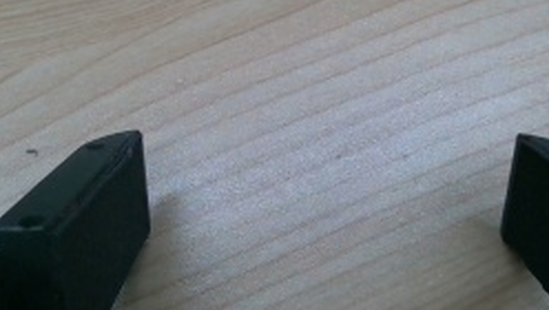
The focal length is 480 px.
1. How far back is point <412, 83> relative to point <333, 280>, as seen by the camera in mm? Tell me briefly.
by 21 millimetres
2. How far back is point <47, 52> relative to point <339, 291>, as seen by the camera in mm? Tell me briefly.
by 25 millimetres
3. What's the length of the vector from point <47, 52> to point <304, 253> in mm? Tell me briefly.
That's roughly 87 millimetres.
